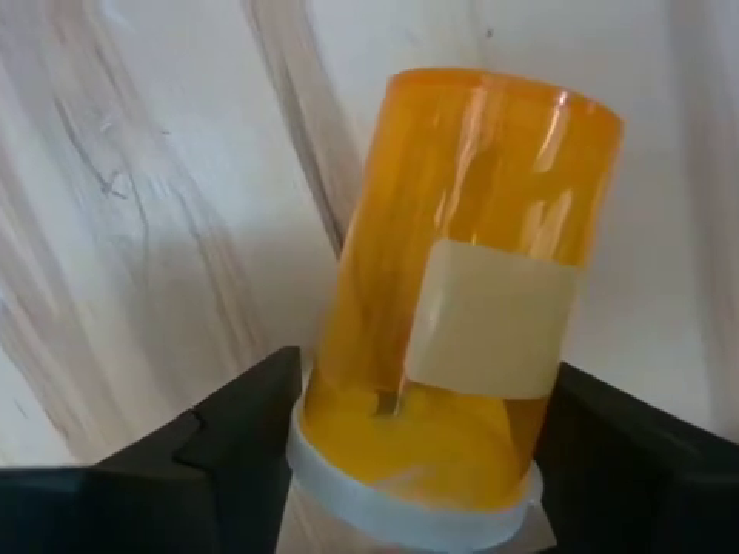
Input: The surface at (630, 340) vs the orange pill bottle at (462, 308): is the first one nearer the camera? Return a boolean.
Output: False
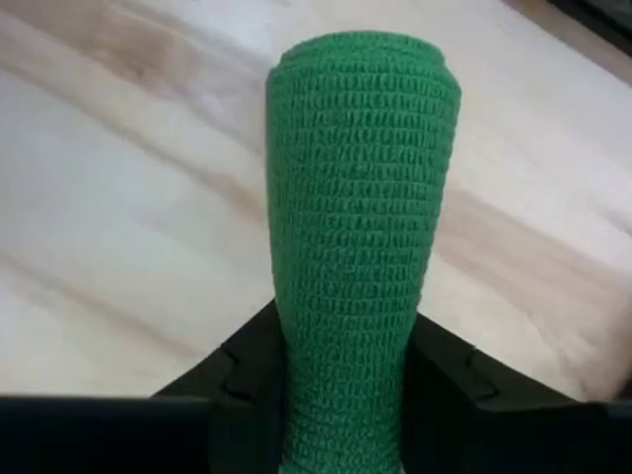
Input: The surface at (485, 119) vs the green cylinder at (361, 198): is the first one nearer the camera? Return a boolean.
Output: False
